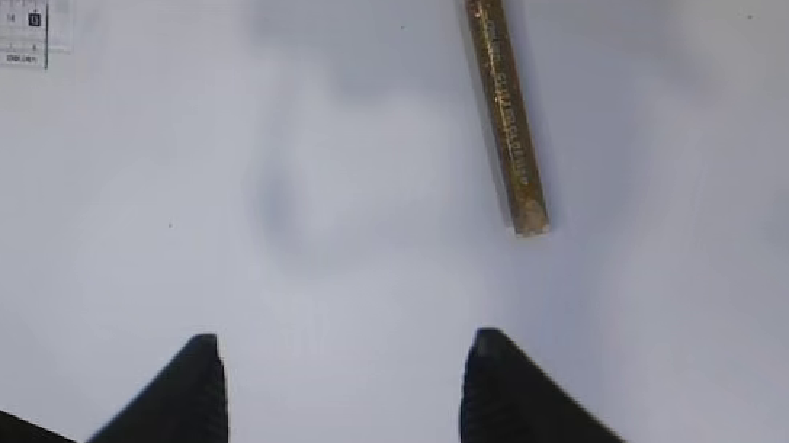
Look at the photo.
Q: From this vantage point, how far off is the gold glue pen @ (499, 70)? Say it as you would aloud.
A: Twenty-eight centimetres
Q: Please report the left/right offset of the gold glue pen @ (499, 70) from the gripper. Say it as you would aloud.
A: Right seven centimetres
